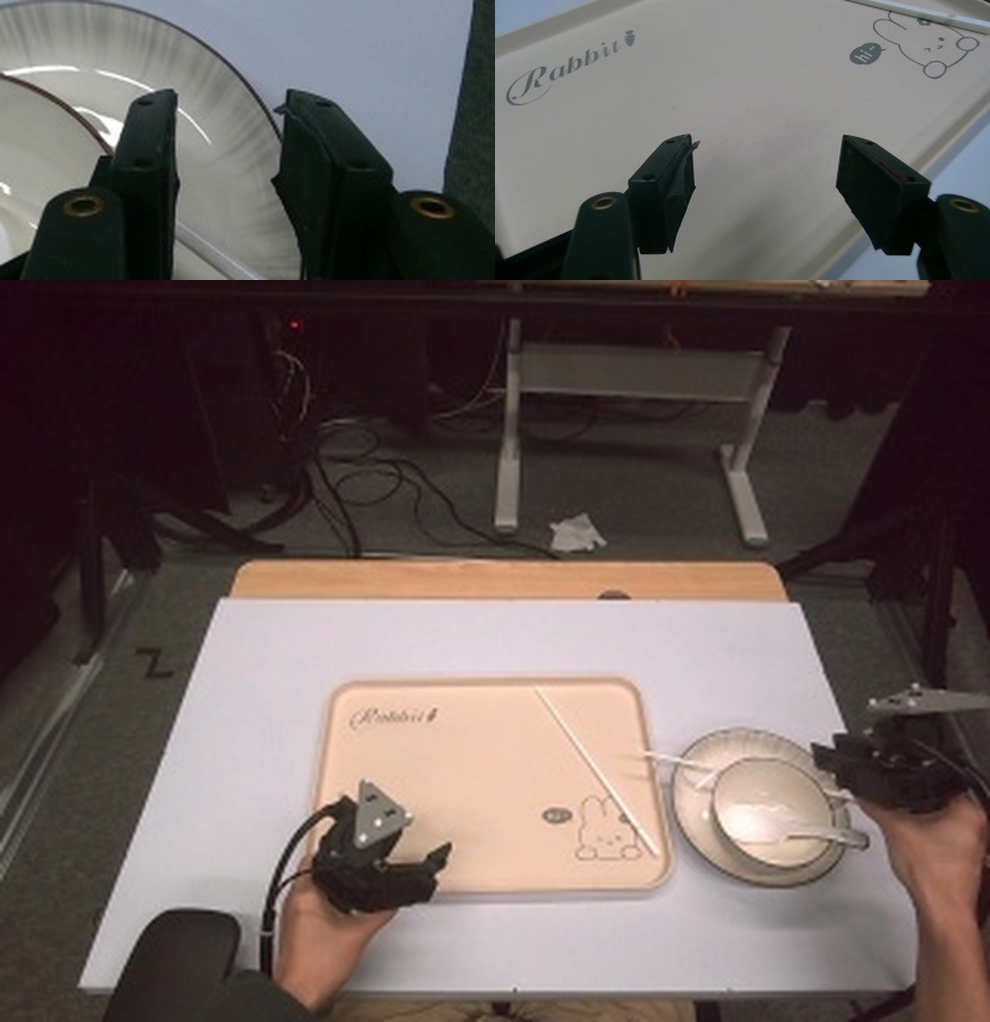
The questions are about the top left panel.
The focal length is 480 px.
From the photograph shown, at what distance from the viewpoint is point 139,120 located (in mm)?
90

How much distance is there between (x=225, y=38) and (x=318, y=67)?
46 millimetres

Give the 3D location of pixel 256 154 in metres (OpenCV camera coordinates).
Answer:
(0.003, 0.005, 0.182)

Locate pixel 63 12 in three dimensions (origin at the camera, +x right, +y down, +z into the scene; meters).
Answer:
(-0.076, -0.053, 0.189)

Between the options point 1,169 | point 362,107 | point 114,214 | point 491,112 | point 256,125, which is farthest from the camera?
point 491,112

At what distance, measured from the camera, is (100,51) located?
7.76 inches

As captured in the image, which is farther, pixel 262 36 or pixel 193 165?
pixel 262 36

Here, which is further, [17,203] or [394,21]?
[394,21]

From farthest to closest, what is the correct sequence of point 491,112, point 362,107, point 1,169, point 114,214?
point 491,112 > point 362,107 > point 1,169 > point 114,214

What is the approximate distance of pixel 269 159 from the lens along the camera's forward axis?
178mm

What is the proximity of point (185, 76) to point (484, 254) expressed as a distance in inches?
5.72

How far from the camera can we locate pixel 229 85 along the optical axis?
0.610ft

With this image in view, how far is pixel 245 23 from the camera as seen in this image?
0.767ft

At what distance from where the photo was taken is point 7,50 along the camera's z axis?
0.623 feet

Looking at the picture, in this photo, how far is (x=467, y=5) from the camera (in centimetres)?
25.6

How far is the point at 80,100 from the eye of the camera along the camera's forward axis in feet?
0.646

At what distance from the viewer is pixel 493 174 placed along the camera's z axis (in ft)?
3.113

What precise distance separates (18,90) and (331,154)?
9.0 cm

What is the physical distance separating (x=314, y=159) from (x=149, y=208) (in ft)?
0.100

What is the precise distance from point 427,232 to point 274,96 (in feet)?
0.514

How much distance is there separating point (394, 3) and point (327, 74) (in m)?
0.057

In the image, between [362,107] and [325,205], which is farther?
[362,107]

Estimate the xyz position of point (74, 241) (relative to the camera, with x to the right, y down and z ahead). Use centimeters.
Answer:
(-2.3, 1.3, 6.2)
